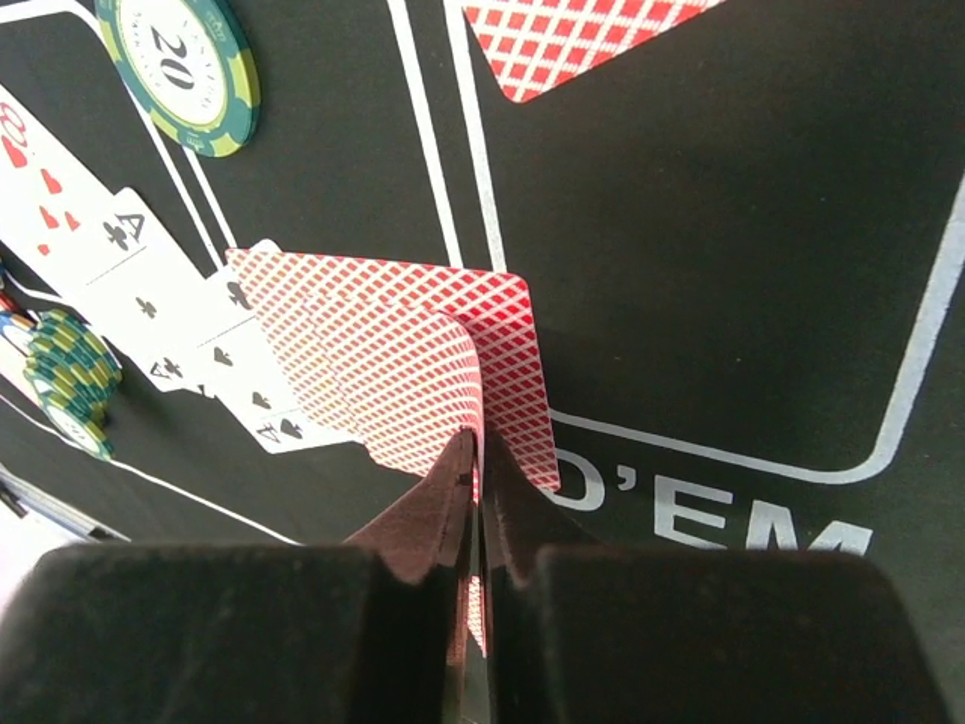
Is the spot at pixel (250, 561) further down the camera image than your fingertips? Yes.
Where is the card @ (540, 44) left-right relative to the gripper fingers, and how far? The side offset from the fingertips to the card @ (540, 44) works out to 1.0 centimetres right.
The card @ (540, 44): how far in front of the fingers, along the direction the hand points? The approach depth from the fingertips to the card @ (540, 44) is about 0.8 centimetres.
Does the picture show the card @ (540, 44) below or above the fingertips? In the picture, the card @ (540, 44) is above the fingertips.
